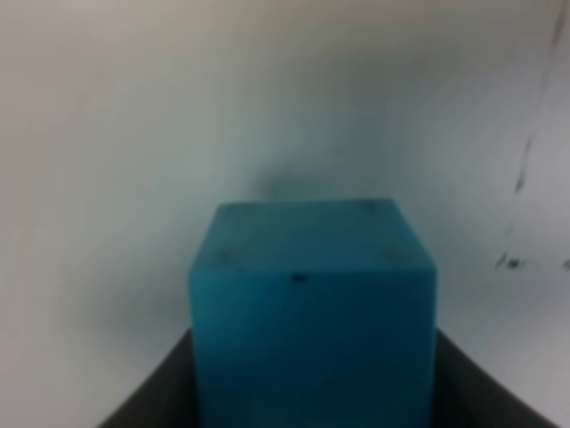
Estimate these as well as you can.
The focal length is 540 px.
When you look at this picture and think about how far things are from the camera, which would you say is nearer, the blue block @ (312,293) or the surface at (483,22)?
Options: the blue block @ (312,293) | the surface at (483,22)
the blue block @ (312,293)
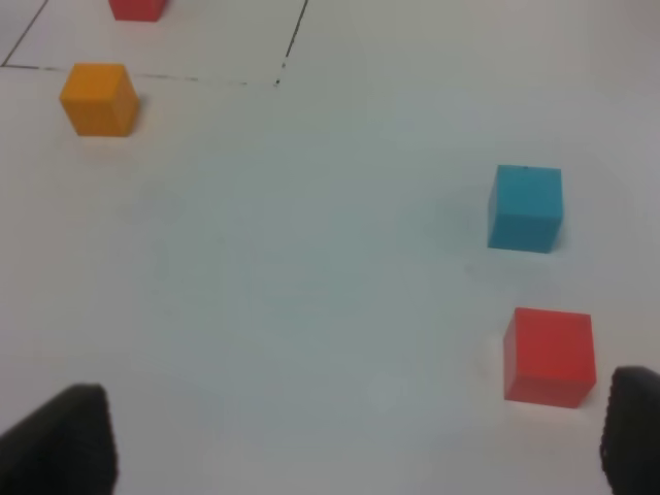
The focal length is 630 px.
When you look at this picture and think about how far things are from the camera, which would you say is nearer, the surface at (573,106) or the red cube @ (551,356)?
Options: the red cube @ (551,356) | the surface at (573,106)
the red cube @ (551,356)
